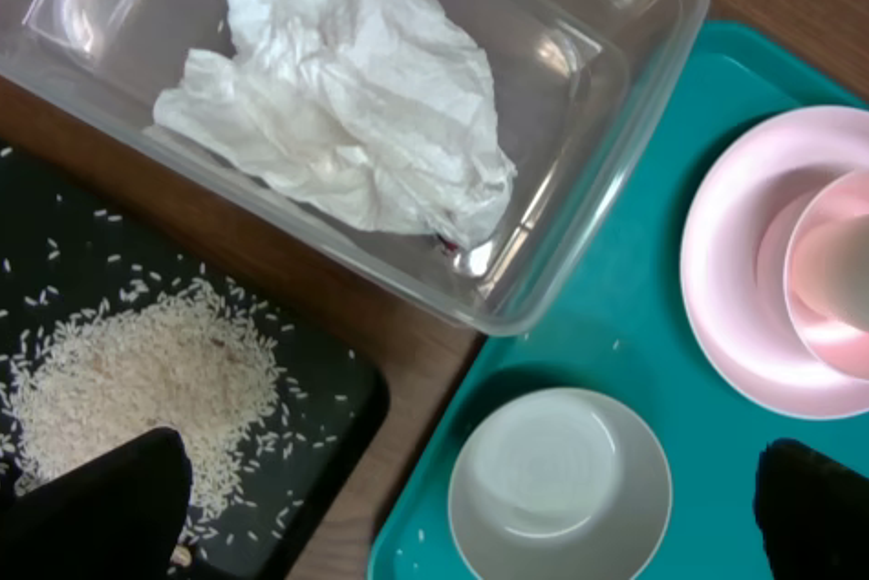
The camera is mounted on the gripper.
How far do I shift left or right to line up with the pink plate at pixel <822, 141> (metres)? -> Around 0.212 m right.
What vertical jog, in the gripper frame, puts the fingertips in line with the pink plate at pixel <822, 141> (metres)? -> You'd move 0.026 m down.
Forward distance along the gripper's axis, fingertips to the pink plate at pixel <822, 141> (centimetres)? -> Approx. 28.4 cm.
